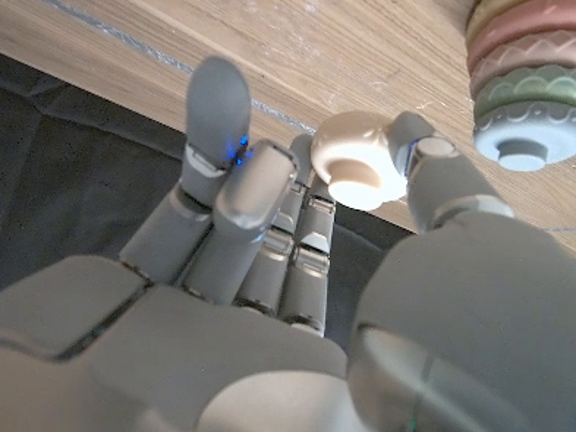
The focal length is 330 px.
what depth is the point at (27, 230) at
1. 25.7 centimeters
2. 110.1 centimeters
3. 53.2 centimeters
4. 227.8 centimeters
3
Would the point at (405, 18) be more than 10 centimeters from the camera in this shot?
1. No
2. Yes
2
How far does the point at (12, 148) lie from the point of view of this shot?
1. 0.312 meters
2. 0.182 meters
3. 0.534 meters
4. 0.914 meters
3
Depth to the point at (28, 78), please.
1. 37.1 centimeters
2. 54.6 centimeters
2
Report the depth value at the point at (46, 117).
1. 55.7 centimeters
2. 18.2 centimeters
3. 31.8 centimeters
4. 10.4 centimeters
1
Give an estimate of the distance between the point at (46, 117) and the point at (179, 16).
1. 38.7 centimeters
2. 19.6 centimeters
1
